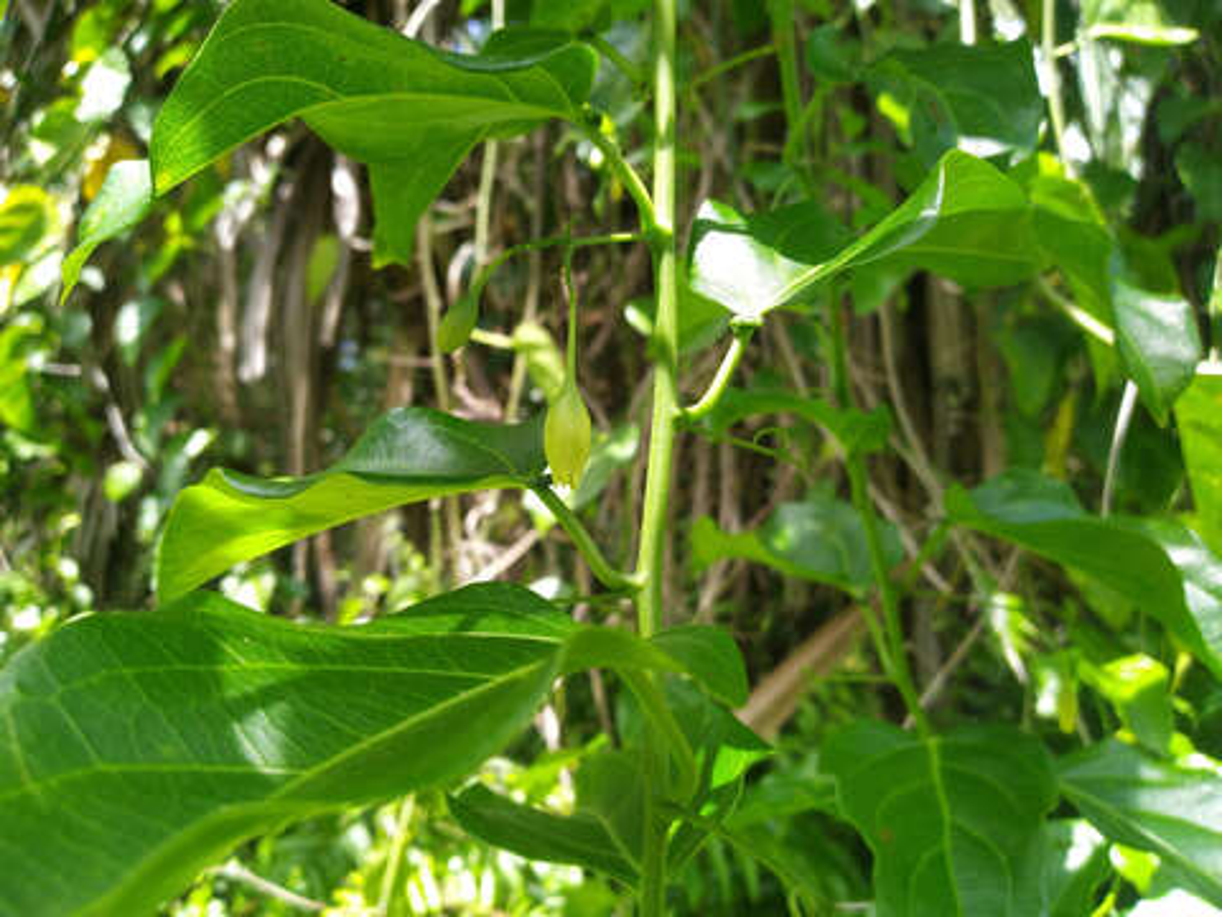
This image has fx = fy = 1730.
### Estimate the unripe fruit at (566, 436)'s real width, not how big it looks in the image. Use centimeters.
0.8 cm

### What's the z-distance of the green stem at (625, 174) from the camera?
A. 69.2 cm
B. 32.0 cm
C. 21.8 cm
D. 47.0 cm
B

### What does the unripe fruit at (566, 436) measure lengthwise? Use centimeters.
1.8 cm

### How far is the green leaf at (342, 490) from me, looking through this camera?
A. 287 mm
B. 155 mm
A

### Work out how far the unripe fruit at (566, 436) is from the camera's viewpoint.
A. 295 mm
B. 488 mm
A

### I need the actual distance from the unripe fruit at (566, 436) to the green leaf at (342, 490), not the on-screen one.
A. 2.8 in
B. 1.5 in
B

